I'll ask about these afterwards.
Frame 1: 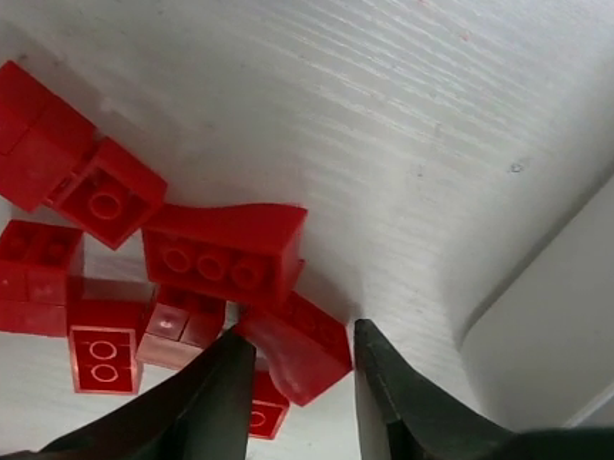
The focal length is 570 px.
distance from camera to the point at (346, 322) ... 151 mm.
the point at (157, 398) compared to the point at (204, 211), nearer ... The point at (157, 398).
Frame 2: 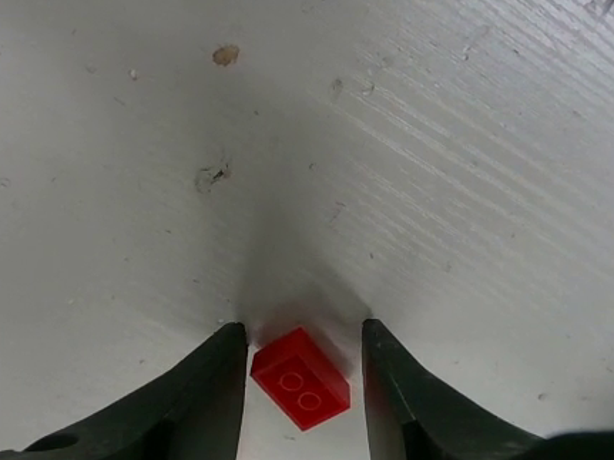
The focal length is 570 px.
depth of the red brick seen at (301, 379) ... 144 mm.
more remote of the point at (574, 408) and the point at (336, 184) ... The point at (574, 408).
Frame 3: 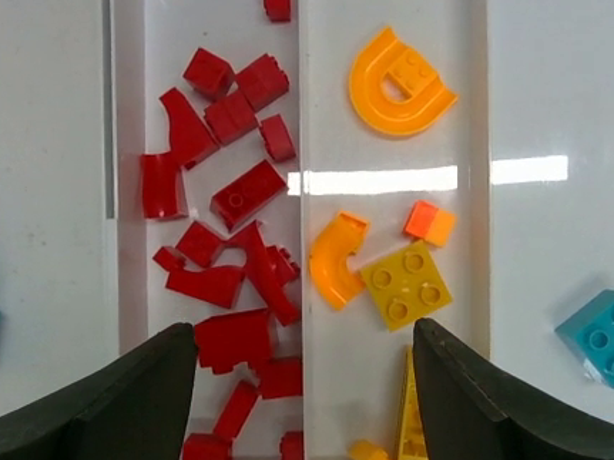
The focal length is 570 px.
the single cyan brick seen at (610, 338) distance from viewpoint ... 240 mm.
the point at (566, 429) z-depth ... 74 mm.
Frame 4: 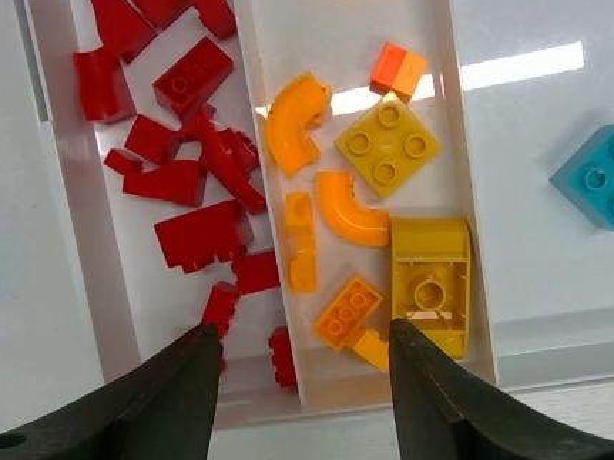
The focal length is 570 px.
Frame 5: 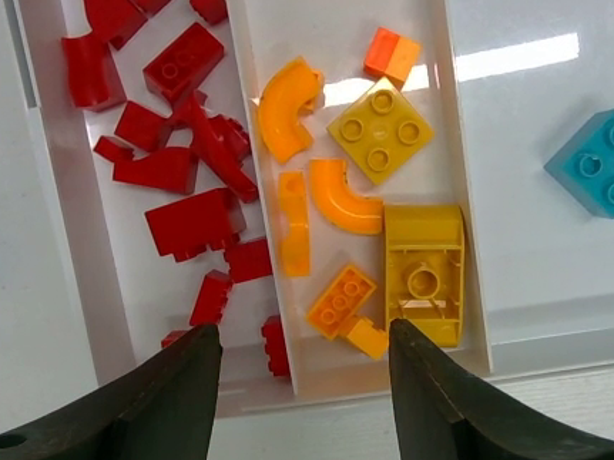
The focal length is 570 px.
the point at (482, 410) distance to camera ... 83 mm.
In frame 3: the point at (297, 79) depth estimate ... 273 mm.
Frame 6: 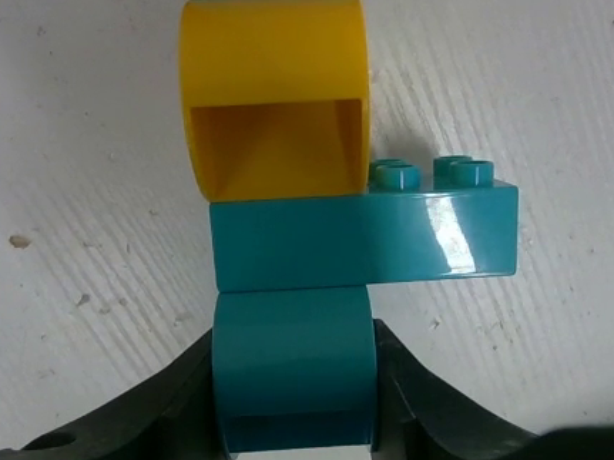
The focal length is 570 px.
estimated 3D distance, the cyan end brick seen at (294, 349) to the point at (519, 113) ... 97 mm.
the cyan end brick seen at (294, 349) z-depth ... 109 mm.
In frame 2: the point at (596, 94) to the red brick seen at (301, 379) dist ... 96 mm.
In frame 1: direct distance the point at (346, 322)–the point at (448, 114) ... 61 mm.
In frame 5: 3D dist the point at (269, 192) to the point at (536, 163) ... 116 mm.
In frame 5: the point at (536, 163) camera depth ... 242 mm.
